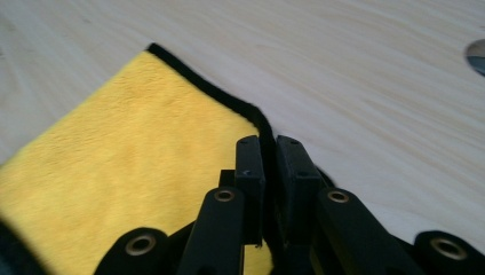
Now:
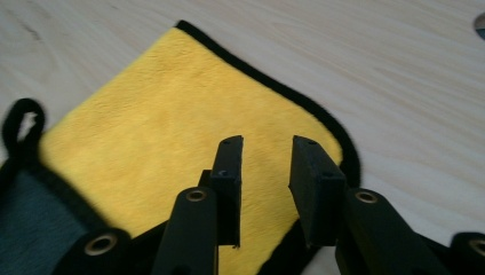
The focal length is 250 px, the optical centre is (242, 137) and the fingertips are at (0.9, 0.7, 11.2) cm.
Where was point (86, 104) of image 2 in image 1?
[43, 138]
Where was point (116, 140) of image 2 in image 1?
[75, 180]
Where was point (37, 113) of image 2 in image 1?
out of view
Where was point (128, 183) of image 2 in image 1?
[87, 234]
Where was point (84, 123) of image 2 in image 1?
[39, 159]
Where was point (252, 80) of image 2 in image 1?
[227, 110]
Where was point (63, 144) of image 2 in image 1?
[13, 186]
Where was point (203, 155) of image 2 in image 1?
[171, 200]
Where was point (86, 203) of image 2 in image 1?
[35, 260]
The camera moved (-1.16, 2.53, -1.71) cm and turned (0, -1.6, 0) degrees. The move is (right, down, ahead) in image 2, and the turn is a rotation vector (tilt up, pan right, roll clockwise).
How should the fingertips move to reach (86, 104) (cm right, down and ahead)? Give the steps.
Same point in image 1: (43, 138)
Lens distortion: small
Without the rotation = (43, 138) rotated by (0, 1.6, 0) degrees = (54, 138)
Disparity in y = 138 - 104 = 34 px
Pixels from centre = 138 - 137 = 1 px
Depth = (focal length · move down - pixels from centre · move ahead) / disparity = (250 · 2.53 - 1 · (-1.71)) / 34 = (632.5 - (-1.71)) / 34 = 634.21 / 34 = 18.7 cm
Right of the camera = (x - centre x) · depth / focal length = (86 - 242) · 18.7 / 250 = -11.7 cm
Down from the camera = (y - centre y) · depth / focal length = (104 - 137) · 18.7 / 250 = -2.5 cm
From the fingertips = (right, down, depth) - fingertips = (-11.7, -2.5, 18.7) - (0.9, 0.7, 11.2) = (-12.6, -3.2, 7.5) cm
If I closed now, would that point be between the fingertips? no
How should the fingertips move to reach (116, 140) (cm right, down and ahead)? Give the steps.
Same point in image 1: (75, 180)
Lens distortion: small
Without the rotation = (75, 180) rotated by (0, 1.6, 0) degrees = (85, 179)
Disparity in y = 179 - 140 = 39 px
Pixels from centre = 179 - 137 = 42 px
Depth = (focal length · move down - pixels from centre · move ahead) / disparity = (250 · 2.53 - 42 · (-1.71)) / 39 = (632.5 - (-71.82)) / 39 = 704.32 / 39 = 18.1 cm
Right of the camera = (x - centre x) · depth / focal length = (116 - 242) · 18.1 / 250 = -9.1 cm
Down from the camera = (y - centre y) · depth / focal length = (140 - 137) · 18.1 / 250 = 0.2 cm
From the fingertips = (right, down, depth) - fingertips = (-9.1, 0.2, 18.1) - (0.9, 0.7, 11.2) = (-10.0, -0.5, 6.9) cm
If I closed now, would that point be between the fingertips? no
